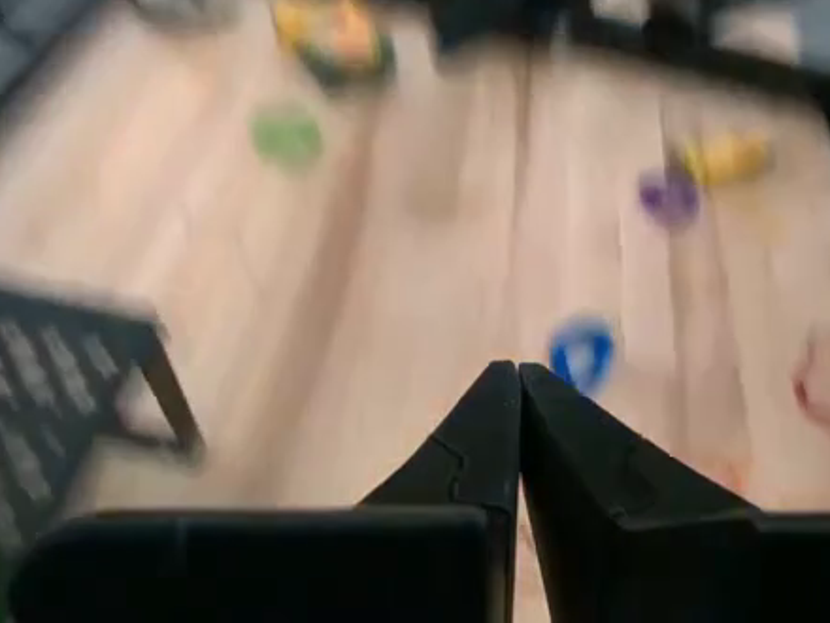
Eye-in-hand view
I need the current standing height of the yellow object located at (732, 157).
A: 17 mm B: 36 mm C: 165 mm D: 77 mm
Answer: A: 17 mm
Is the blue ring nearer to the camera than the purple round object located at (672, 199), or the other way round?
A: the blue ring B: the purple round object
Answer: A: the blue ring
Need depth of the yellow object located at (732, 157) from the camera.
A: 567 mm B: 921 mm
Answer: A: 567 mm
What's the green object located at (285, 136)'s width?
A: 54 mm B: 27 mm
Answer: A: 54 mm
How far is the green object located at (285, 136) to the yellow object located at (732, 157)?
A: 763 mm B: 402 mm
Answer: B: 402 mm
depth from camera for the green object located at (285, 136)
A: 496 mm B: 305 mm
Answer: A: 496 mm
